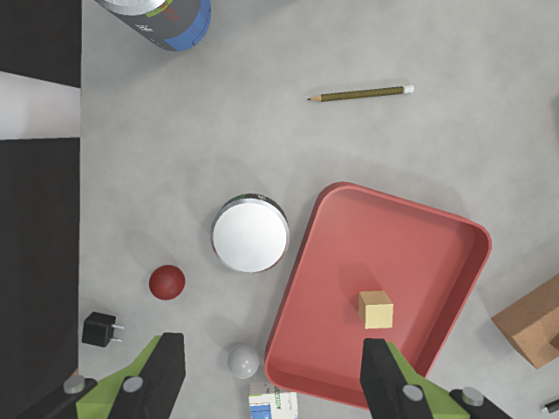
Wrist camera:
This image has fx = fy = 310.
Q: What's the depth to the pencil located at (364, 93)? Use centimetres. A rough figure will do.
A: 32
Q: Can you tell how far the can located at (250, 233) is from the camera? Use centimetres. A rough figure will do.
A: 33
Q: What's the distance to the charger located at (99, 329) from the camera position? Use centimetres. A rough figure will do.
A: 37
Q: Find the depth of the tray located at (364, 260). Use centimetres. A rough figure will do.
A: 37
